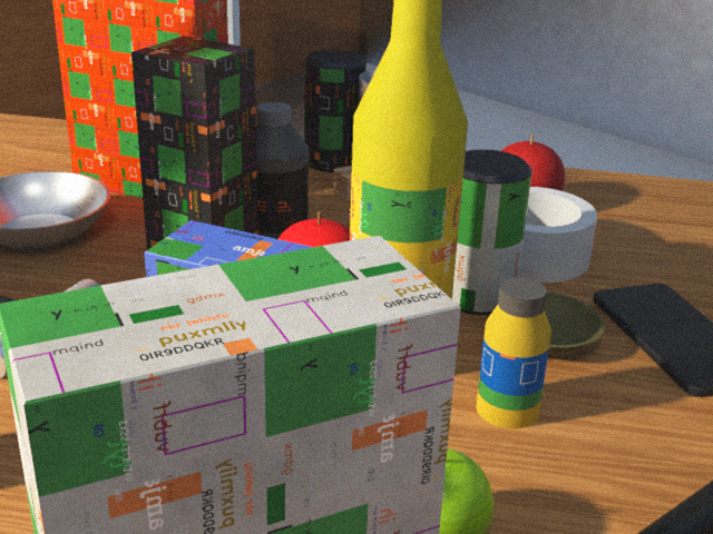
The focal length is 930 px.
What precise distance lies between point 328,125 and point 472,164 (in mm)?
308

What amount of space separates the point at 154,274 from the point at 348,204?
0.317m

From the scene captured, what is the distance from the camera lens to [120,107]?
2.988ft

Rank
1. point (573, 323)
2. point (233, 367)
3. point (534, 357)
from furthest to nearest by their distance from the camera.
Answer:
point (573, 323) → point (534, 357) → point (233, 367)

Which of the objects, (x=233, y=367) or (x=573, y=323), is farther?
(x=573, y=323)

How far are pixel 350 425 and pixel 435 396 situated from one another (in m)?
0.035

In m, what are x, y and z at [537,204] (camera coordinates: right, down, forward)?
(0.171, -0.059, 0.877)

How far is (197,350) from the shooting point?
30.3 cm

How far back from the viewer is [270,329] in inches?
12.44

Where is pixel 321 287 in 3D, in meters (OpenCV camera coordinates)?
(-0.013, 0.008, 0.344)

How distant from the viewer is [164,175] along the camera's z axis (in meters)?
0.777

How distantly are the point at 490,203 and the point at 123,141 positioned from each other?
40.5 centimetres

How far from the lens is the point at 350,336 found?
31.9cm

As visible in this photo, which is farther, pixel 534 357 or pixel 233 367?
pixel 534 357

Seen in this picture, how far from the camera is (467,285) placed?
0.747 meters

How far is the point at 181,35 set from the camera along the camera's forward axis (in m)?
0.851

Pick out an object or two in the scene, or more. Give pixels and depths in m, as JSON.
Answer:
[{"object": "phone", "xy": [681, 339], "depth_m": 0.720}, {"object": "can", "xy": [331, 106], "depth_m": 0.990}]

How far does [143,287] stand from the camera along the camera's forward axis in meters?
0.339
